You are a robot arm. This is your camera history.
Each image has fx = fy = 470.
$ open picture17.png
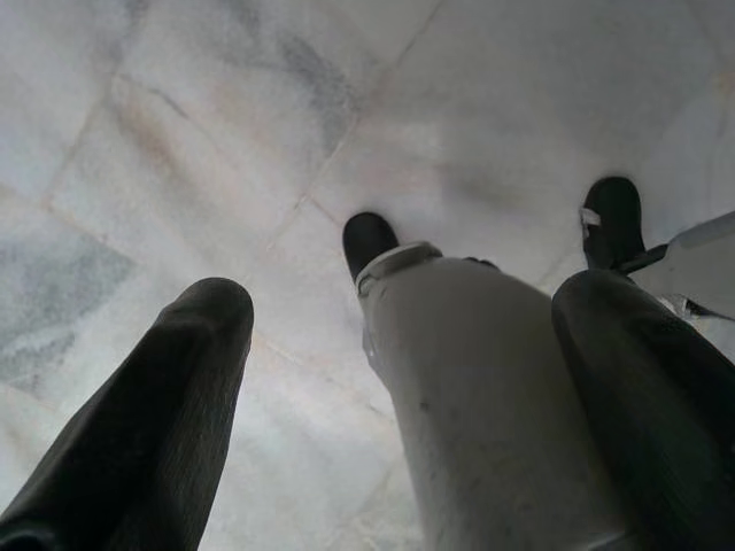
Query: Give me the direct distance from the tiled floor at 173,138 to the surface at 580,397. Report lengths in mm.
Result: 556mm
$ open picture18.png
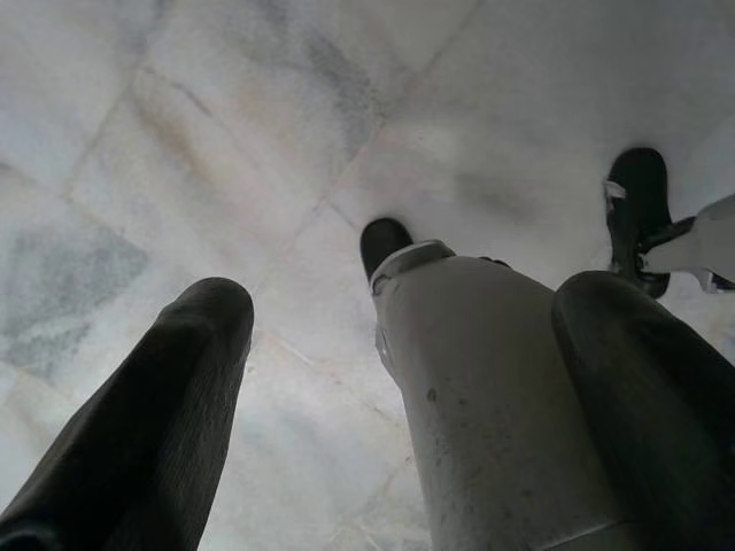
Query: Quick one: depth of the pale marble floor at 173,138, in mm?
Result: 537mm
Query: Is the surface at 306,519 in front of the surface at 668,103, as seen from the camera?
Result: no
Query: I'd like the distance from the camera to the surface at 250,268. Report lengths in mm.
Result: 567mm
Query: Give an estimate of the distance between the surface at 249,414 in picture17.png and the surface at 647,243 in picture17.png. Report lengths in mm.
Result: 538mm
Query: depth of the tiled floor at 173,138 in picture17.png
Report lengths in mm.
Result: 540mm
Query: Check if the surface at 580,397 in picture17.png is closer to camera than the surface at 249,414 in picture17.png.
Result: yes
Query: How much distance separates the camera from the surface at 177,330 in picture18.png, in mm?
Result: 75mm
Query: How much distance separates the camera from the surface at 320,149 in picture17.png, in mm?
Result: 543mm
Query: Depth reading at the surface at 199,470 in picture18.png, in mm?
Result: 71mm
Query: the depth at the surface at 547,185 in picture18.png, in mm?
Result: 542mm
